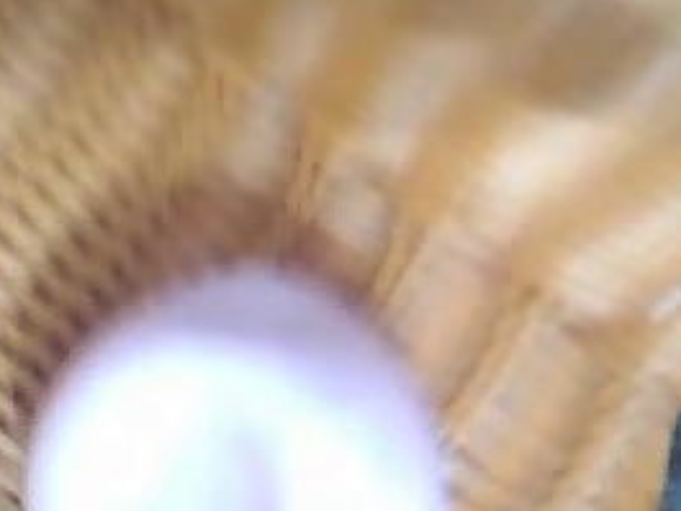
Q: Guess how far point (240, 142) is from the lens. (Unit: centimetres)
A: About 23.5 centimetres
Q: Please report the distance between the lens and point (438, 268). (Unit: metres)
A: About 0.239 metres
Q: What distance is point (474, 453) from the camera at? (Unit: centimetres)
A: About 23.8 centimetres
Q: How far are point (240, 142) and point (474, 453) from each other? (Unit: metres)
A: About 0.068 metres
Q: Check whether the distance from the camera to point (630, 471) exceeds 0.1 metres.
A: Yes
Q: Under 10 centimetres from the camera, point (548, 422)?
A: No
